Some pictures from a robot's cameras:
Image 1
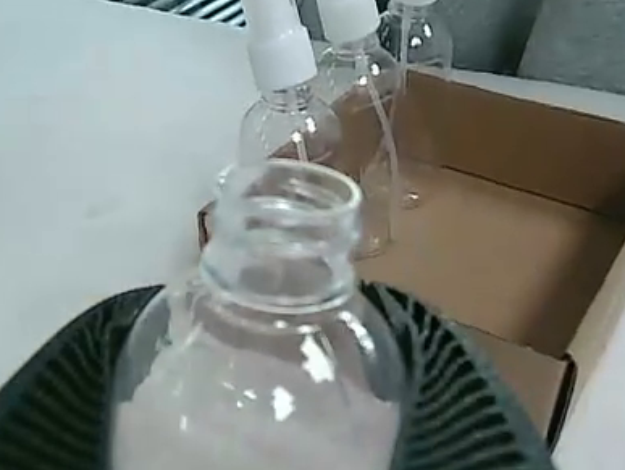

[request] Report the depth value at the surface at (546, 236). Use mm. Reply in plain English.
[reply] The surface at (546, 236) appears at a camera distance of 357 mm.
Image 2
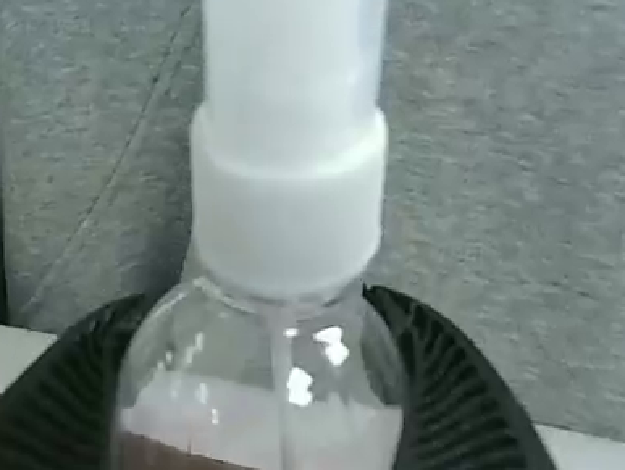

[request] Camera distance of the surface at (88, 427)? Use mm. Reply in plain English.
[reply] As far as I can tell, the surface at (88, 427) is 96 mm from the camera.
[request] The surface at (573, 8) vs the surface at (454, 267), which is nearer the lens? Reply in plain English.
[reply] Of the surface at (454, 267) and the surface at (573, 8), the one nearer the lens is the surface at (573, 8).
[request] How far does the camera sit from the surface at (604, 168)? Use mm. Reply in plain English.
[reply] The surface at (604, 168) has a depth from the camera of 239 mm.
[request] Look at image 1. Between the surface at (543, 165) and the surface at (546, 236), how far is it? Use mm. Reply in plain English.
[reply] The estimated distance from the surface at (543, 165) to the surface at (546, 236) is 39 mm.
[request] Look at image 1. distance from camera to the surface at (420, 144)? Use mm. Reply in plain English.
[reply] Relative to the camera, the surface at (420, 144) sits at a depth of 371 mm.
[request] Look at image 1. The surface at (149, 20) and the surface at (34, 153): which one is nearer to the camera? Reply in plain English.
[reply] In the depth comparison of the surface at (149, 20) and the surface at (34, 153), the closer one is the surface at (34, 153).
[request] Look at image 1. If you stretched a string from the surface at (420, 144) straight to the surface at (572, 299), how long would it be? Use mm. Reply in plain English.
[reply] Taking depth into account, the surface at (420, 144) and the surface at (572, 299) are 105 mm apart.
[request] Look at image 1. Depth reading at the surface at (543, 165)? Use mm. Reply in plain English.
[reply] Seen from the camera, the surface at (543, 165) lies at a depth of 372 mm.
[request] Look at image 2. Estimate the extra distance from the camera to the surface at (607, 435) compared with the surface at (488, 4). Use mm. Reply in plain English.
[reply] The camera's distance to the surface at (607, 435) is greater than its distance to the surface at (488, 4) by 47 mm.
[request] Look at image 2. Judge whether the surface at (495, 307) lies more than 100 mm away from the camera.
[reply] Yep.
